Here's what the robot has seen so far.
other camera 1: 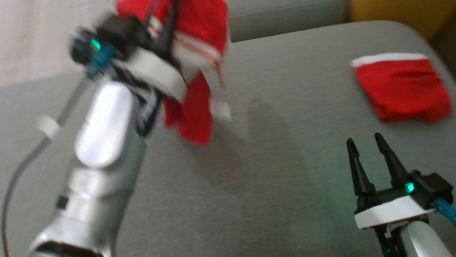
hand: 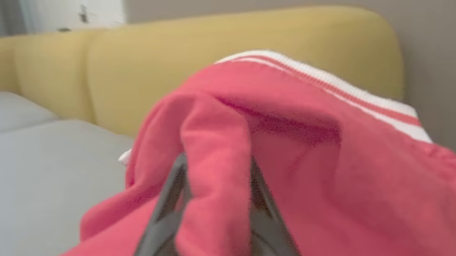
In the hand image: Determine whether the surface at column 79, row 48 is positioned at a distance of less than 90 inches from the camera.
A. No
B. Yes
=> B
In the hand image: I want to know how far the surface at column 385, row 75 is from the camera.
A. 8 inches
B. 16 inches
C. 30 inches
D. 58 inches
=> C
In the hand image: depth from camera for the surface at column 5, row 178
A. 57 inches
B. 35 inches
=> B
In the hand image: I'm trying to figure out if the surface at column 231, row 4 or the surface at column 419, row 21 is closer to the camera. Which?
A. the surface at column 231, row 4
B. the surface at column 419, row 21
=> B
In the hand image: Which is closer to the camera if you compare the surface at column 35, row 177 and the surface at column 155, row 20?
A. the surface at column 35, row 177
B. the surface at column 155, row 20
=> A
